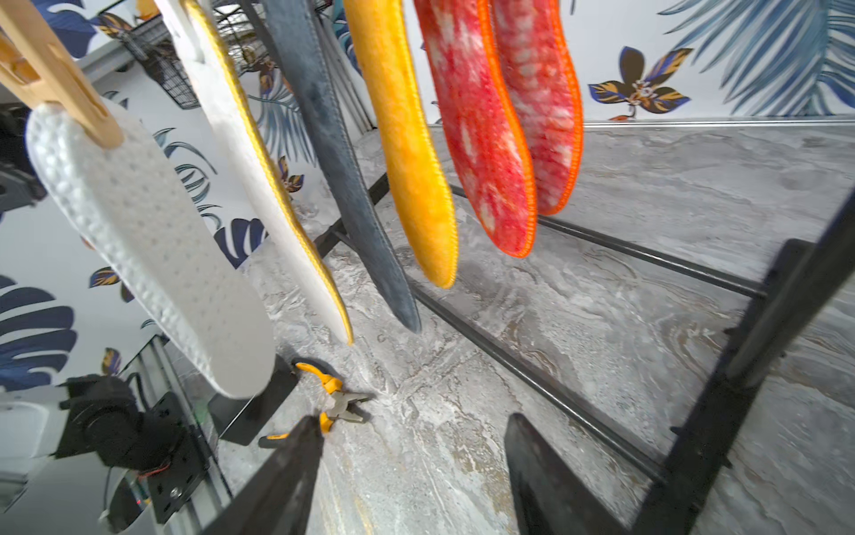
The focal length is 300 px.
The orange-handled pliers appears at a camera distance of 37 cm.
